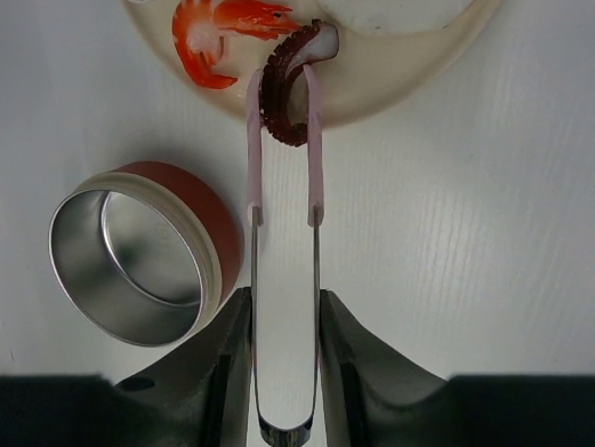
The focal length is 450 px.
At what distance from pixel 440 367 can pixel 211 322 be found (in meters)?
0.222

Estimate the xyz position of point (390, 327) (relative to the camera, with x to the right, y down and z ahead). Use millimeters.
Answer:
(60, 67, 287)

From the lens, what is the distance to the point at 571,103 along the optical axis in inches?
8.32

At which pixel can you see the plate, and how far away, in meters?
(384, 69), 0.224 meters

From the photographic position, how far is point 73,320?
1.259 feet

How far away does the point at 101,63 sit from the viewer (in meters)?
0.280

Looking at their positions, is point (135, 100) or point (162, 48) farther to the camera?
point (135, 100)

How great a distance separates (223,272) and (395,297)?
10.8 centimetres

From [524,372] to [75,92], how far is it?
33.6 centimetres

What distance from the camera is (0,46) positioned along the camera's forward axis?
299mm

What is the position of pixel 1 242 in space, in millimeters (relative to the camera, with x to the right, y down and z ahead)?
(-253, 17, 375)

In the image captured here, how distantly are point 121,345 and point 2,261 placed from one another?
12.9 cm

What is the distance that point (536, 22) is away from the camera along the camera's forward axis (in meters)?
0.204

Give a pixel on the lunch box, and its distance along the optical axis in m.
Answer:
[207, 221], 0.261 m

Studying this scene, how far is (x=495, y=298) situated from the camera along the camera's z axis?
0.259 m

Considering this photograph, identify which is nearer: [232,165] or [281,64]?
[281,64]

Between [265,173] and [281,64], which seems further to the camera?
[265,173]

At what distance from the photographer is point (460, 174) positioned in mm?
239

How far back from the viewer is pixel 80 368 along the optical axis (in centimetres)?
40.8
